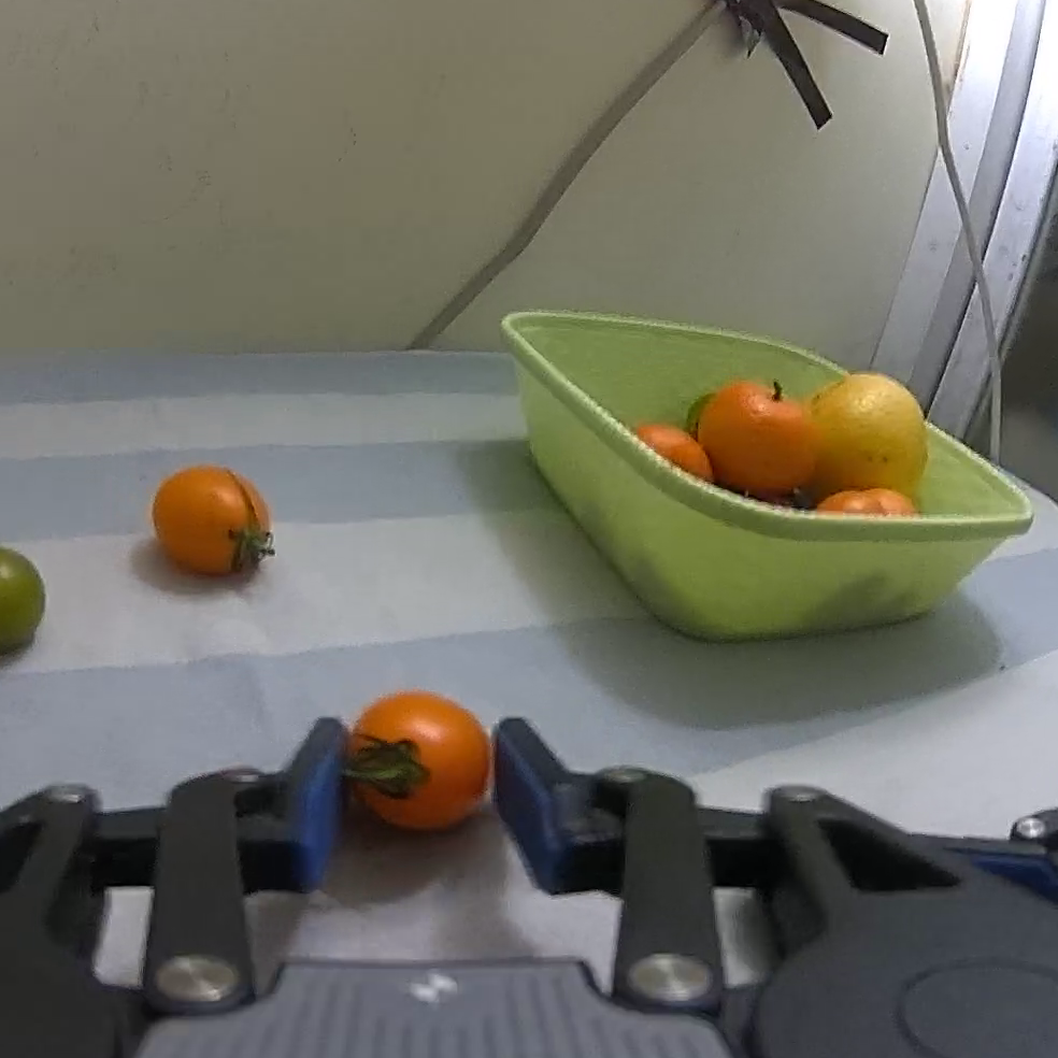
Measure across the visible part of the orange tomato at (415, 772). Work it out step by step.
Actual span ≈ 2.6 cm
Edges: (402, 827), (435, 694)
Span in pixels = √((435 - 402)² + (827 - 694)²) = 137 px
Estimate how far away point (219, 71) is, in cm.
31.7
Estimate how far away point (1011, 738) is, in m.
0.21
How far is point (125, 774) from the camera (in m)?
0.16
